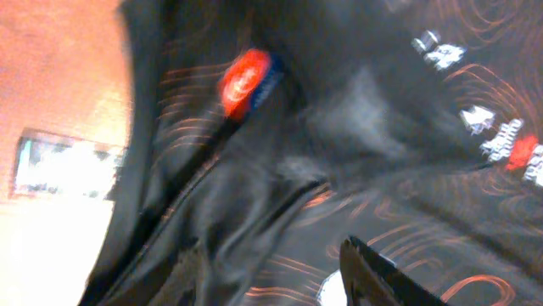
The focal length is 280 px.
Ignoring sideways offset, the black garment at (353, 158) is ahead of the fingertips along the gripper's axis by 10.8cm.
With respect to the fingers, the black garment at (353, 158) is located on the right.
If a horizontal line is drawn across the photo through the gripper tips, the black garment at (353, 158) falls above it.
